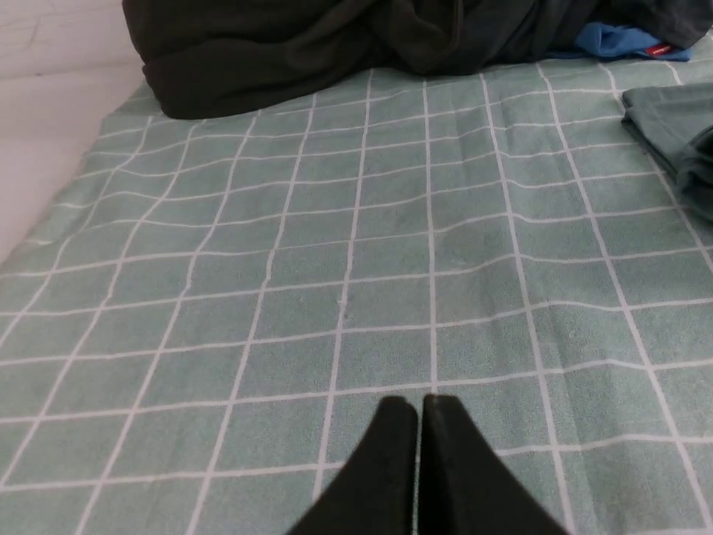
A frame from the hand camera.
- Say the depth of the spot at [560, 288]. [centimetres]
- 33.0 cm.
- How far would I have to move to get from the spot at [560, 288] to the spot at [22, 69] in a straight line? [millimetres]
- 735 mm.
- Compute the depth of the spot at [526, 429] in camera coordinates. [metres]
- 0.270 m.
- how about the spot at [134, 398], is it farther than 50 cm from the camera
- No.
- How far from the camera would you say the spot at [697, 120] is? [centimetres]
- 42.6 cm.
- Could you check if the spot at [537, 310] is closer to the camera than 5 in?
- No.
